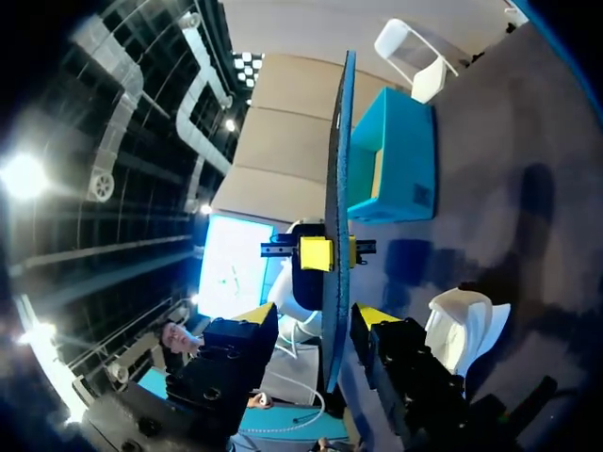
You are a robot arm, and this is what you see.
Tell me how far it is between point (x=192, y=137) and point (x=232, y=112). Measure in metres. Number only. 1.68
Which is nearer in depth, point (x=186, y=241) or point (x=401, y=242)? point (x=401, y=242)
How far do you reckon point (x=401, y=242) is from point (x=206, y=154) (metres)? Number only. 6.23
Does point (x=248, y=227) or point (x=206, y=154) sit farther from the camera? point (x=206, y=154)
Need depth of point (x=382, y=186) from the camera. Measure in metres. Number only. 0.35
